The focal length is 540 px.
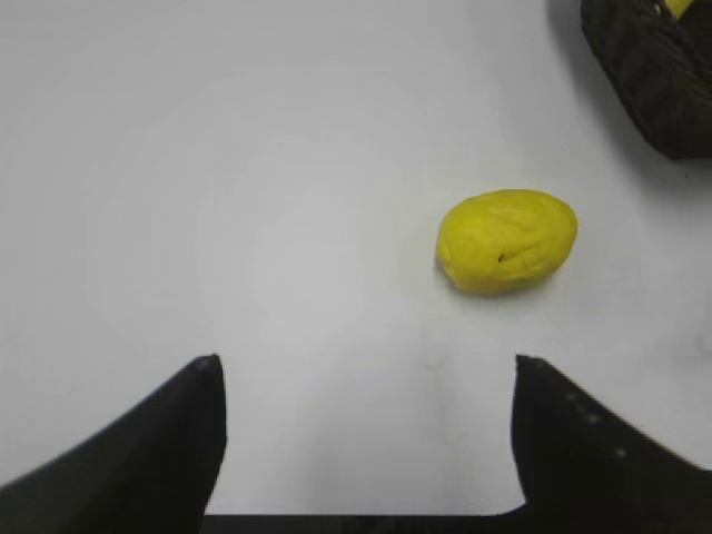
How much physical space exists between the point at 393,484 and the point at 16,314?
0.267 metres

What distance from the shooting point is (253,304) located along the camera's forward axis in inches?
14.22

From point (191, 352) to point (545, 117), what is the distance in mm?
293

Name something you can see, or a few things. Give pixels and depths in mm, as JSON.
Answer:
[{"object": "basket", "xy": [658, 79], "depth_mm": 324}]

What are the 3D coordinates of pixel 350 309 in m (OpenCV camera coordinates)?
(-0.006, 0.039, 0.358)

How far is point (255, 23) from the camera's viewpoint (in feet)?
1.382

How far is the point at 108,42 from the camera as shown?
42.0cm

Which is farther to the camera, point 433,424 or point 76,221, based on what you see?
point 76,221

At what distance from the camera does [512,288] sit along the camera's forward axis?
0.329 meters

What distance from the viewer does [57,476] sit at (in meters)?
0.074

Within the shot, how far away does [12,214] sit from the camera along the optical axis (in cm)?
38.3

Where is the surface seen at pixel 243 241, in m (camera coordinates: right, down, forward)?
(-0.080, -0.006, 0.374)

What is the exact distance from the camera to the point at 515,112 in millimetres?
395

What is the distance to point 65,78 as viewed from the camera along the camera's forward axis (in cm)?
41.3

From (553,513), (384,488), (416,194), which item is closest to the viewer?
(553,513)

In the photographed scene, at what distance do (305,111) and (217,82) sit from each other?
71mm

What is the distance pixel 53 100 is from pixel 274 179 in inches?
7.01

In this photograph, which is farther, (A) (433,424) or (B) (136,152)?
(B) (136,152)
